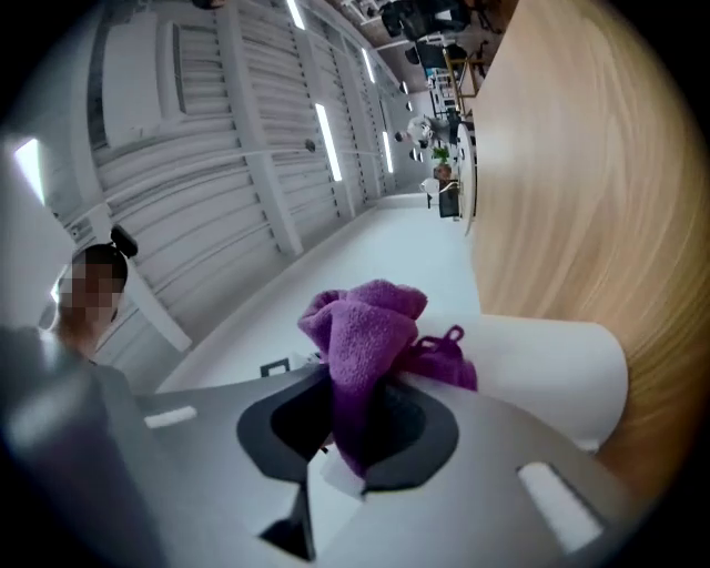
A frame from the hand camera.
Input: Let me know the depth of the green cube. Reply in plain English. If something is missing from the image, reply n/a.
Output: n/a
Input: distance from camera to the cloth? Reply in plain English. If something is missing from the image, reply n/a.
Output: The camera is 79 millimetres from the cloth.
